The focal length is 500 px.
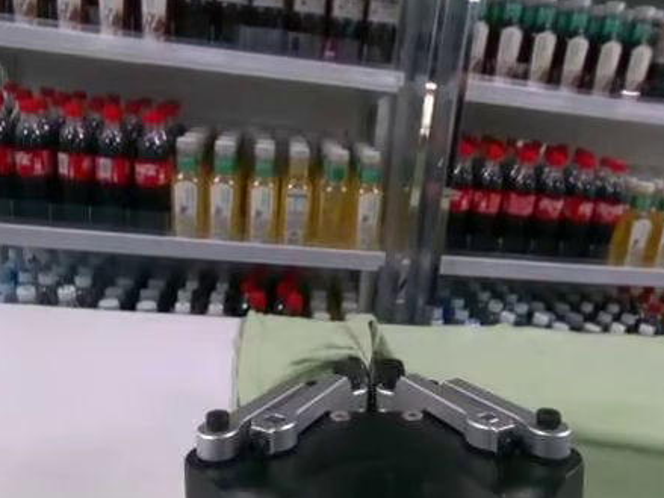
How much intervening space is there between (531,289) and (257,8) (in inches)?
38.51

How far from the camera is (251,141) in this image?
3.412ft

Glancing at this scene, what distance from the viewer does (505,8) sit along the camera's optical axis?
100.3 cm

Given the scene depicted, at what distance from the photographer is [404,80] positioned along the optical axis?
0.962 m

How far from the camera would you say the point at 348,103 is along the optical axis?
1306 mm

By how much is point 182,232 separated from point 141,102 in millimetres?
341

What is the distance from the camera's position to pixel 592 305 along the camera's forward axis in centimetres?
126.8

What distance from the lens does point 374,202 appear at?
1.018m

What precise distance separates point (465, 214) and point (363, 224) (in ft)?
0.722

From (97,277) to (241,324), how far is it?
31.58 inches

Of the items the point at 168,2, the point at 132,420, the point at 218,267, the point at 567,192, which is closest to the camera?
the point at 132,420

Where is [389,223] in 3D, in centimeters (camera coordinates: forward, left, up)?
(101.3, -11.7, 5.2)

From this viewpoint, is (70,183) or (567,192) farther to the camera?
(567,192)

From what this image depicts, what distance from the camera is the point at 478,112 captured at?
1318 mm

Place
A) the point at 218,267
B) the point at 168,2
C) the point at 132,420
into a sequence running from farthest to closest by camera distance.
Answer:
1. the point at 218,267
2. the point at 168,2
3. the point at 132,420

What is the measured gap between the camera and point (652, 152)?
1.438 metres

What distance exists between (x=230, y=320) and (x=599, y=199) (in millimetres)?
933

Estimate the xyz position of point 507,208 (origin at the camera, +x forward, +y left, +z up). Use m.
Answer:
(1.064, -0.376, 0.087)

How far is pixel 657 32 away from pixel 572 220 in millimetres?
433

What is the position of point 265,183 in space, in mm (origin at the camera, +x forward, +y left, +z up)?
(990, 132, 129)

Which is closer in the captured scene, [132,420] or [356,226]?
[132,420]

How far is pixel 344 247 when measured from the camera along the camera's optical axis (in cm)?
103.8
